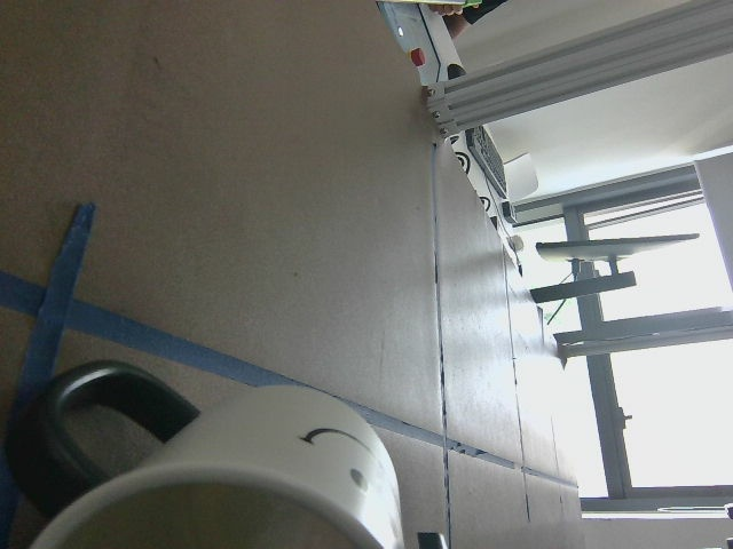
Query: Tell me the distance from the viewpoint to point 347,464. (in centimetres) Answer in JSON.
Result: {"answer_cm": 14}
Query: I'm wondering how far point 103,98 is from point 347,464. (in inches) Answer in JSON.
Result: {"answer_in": 7}
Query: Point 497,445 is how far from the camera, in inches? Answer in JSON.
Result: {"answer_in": 26}
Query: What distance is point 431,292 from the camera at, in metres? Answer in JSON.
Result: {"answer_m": 0.55}
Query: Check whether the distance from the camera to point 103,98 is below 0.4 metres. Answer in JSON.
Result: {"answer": true}
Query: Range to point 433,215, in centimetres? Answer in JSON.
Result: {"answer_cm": 60}
